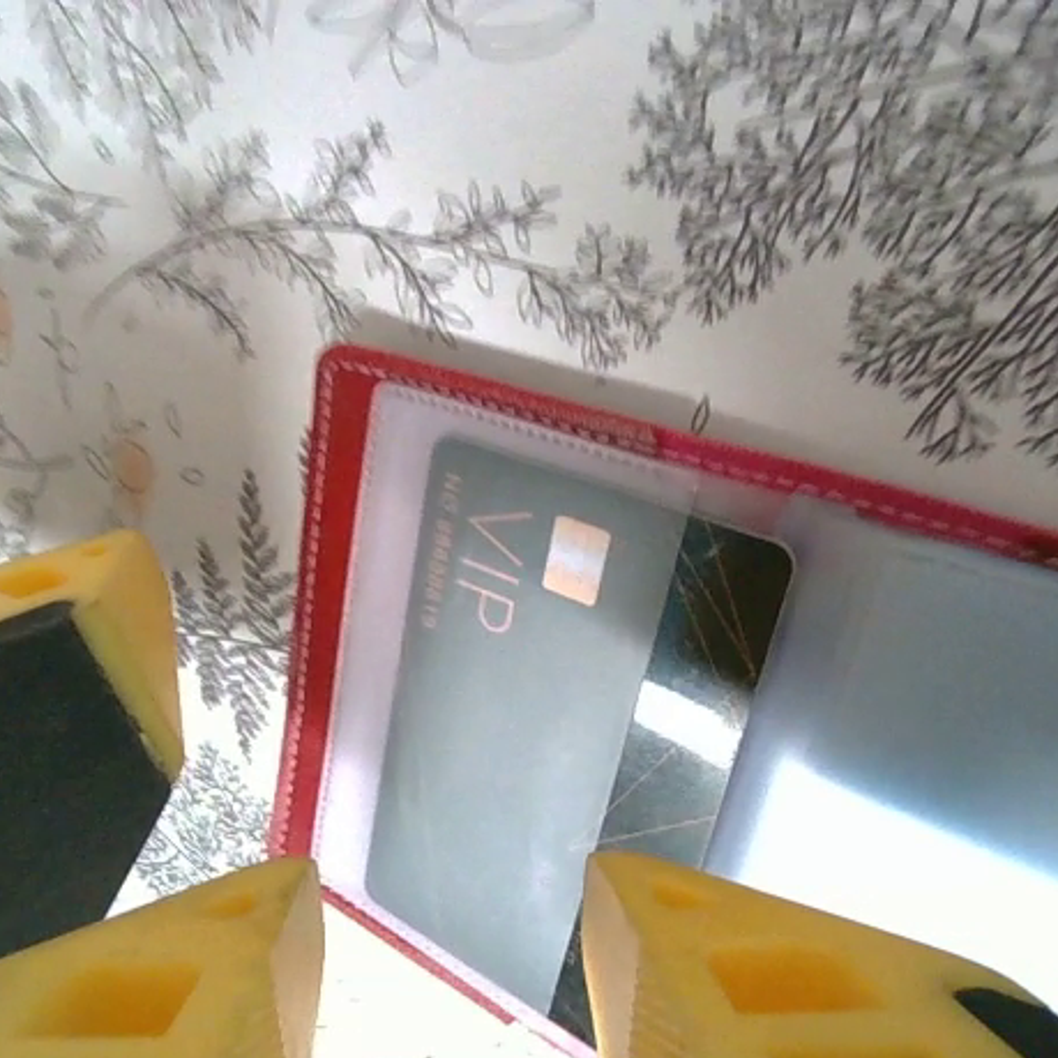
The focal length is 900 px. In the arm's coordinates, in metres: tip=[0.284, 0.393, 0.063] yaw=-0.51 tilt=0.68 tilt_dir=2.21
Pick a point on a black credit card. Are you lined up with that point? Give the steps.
Black credit card: at (563, 692)
Spot straight below the gripper: (646, 745)
Offset right in the picture ≈ -0.013 m
Offset up in the picture ≈ 0.005 m
Picture right, in the arm's axes = (cos(yaw), sin(yaw)) = (cos(-0.51), sin(-0.51)) = (0.873, -0.488)
Picture up, in the arm's axes = (-sin(yaw), cos(yaw)) = (0.488, 0.873)
Move = offset right × picture right + offset up × picture up = -0.013 × (0.873, -0.488) + 0.005 × (0.488, 0.873) = (-0.009, 0.011) m
Goal = tip + move = (0.284, 0.393) + (-0.009, 0.011) = (0.275, 0.404) m
Length of the move = √((-0.009)² + 0.011²) = 0.014 m
Lined up (within 0.02 m)? 0.014 < 0.02, so yes
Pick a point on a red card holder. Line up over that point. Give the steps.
Red card holder: at (333, 600)
Spot straight below the gripper: (646, 745)
Offset right in the picture ≈ -0.061 m
Offset up in the picture ≈ 0.014 m
Picture right, in the arm's axes = (cos(yaw), sin(yaw)) = (cos(-0.51), sin(-0.51)) = (0.873, -0.488)
Picture up, in the arm's axes = (-sin(yaw), cos(yaw)) = (0.488, 0.873)
Move = offset right × picture right + offset up × picture up = -0.061 × (0.873, -0.488) + 0.014 × (0.488, 0.873) = (-0.046, 0.042) m
Goal = tip + move = (0.284, 0.393) + (-0.046, 0.042) = (0.238, 0.435) m
Length of the move = √((-0.046)² + 0.042²) = 0.062 m
Already lined up (within 0.02 m)? 0.062 ≥ 0.02, so no
